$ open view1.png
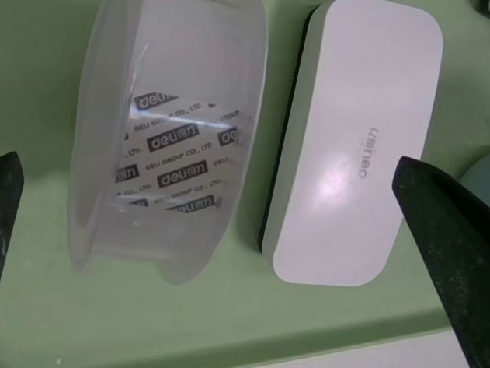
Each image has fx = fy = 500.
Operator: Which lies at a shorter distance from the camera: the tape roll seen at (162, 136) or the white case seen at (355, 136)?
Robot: the tape roll
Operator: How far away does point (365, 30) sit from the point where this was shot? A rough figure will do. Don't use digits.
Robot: twenty-two centimetres
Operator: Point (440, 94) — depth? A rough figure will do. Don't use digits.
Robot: twenty-seven centimetres
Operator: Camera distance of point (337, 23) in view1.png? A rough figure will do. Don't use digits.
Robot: twenty-one centimetres
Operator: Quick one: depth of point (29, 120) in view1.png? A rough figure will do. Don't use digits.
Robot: twenty centimetres
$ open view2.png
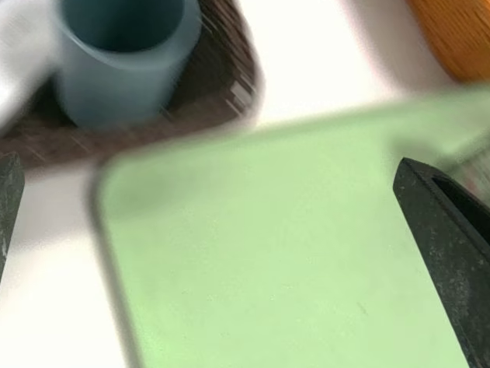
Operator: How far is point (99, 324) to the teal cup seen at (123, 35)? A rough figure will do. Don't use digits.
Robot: eighteen centimetres
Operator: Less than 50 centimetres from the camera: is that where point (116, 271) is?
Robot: yes
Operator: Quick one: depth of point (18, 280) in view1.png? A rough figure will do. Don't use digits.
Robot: twenty-one centimetres
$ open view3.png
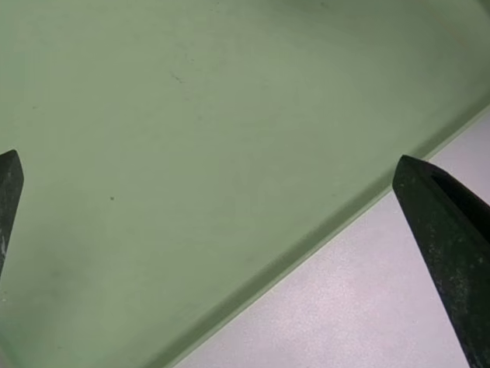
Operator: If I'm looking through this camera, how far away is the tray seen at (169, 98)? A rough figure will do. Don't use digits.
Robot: twenty-eight centimetres
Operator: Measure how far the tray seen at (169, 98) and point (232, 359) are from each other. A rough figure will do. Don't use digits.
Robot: fifteen centimetres
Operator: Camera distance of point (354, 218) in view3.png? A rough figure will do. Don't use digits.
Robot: thirty centimetres
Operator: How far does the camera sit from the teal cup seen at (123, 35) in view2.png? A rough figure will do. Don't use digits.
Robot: thirty-two centimetres
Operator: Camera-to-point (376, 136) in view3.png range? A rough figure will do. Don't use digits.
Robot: thirty-two centimetres
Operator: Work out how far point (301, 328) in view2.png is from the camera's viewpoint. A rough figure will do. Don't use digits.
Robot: thirty-four centimetres
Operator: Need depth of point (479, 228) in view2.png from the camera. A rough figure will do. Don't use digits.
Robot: ten centimetres
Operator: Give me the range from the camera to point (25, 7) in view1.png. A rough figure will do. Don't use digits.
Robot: nineteen centimetres
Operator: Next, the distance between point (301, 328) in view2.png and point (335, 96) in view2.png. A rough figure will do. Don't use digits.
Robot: nineteen centimetres
